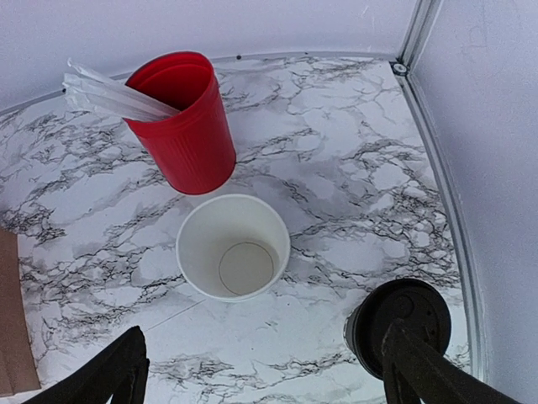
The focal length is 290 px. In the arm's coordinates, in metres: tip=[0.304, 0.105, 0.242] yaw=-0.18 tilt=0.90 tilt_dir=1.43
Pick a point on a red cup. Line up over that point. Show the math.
Red cup: pixel (189, 145)
Going straight down, the gripper lands at: (273, 334)
Offset right in the picture ~ -0.080 m
Offset up in the picture ~ 0.181 m
Picture right, in the arm's axes = (cos(yaw), sin(yaw)) = (cos(-0.18), sin(-0.18)) = (0.984, -0.179)
Picture up, in the arm's axes = (-sin(yaw), cos(yaw)) = (0.179, 0.984)
Move = offset right * picture right + offset up * picture up = -0.080 * (0.984, -0.179) + 0.181 * (0.179, 0.984) = (-0.046, 0.192) m
Target = tip + move = (0.304, 0.105) + (-0.046, 0.192) = (0.258, 0.297) m
Length of the move = sqrt((-0.046)**2 + 0.192**2) = 0.197 m
Lined up before moving (within 0.02 m)? 0.197 >= 0.02, so no
